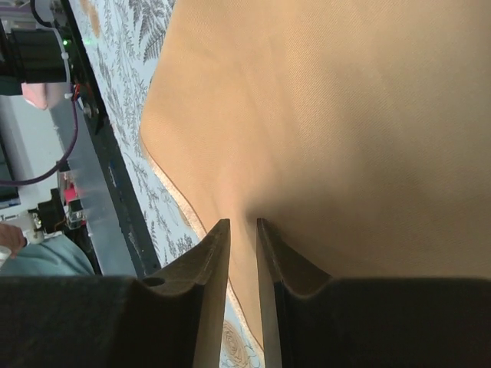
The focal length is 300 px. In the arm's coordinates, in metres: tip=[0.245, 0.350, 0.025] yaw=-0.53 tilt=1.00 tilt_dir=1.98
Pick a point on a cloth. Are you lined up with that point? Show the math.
Cloth: pixel (327, 119)
Spot straight below the gripper: (257, 220)
Offset right in the image: about 0.039 m
Offset up in the image: about 0.056 m
Image right, in the arm's axes = (cos(yaw), sin(yaw)) = (cos(-0.53), sin(-0.53)) = (0.863, -0.506)
Image up, in the arm's axes = (-sin(yaw), cos(yaw)) = (0.506, 0.863)
Move = offset right * image right + offset up * image up = 0.039 * (0.863, -0.506) + 0.056 * (0.506, 0.863) = (0.062, 0.029) m
New position = tip + move = (0.245, 0.350) + (0.062, 0.029) = (0.307, 0.379) m
Length of the move = sqrt(0.062^2 + 0.029^2) = 0.068 m
Lined up (within 0.02 m)? 0.068 >= 0.02, so no
